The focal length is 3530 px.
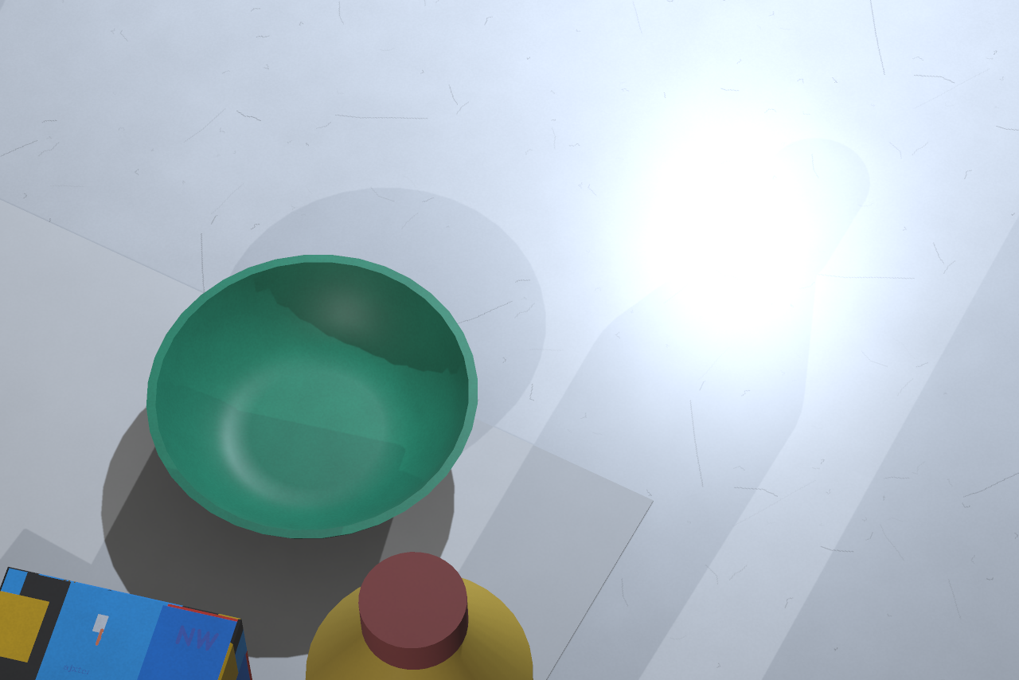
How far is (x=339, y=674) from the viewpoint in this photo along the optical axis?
99.5 cm

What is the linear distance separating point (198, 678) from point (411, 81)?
281 millimetres

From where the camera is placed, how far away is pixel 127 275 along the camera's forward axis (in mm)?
1203

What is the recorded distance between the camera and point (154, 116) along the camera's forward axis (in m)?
1.24

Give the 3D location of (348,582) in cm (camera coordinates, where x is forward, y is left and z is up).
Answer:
(113.9, 5.2, -7.8)

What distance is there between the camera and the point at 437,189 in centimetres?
122.0

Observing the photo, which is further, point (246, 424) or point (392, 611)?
point (246, 424)

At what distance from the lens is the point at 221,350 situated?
3.842ft

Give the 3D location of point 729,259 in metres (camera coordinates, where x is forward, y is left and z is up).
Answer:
(1.202, -0.075, 0.027)

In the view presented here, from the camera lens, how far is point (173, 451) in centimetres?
114.0

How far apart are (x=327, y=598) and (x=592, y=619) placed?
0.09 meters

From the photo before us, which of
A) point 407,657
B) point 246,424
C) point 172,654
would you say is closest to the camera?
point 407,657

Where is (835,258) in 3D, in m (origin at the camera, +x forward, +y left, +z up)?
(1.202, -0.111, 0.028)

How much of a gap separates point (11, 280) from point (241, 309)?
0.284 ft

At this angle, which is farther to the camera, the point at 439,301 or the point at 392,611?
the point at 439,301

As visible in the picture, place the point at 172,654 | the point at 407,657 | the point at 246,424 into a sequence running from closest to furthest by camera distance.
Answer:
the point at 407,657, the point at 172,654, the point at 246,424

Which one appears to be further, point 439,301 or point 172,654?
point 439,301

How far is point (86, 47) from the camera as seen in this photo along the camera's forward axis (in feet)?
4.12

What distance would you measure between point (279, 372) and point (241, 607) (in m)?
0.09

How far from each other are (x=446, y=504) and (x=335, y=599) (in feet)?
0.16

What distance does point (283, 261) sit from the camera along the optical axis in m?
1.17

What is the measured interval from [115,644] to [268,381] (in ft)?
0.49

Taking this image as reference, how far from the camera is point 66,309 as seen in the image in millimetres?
1196
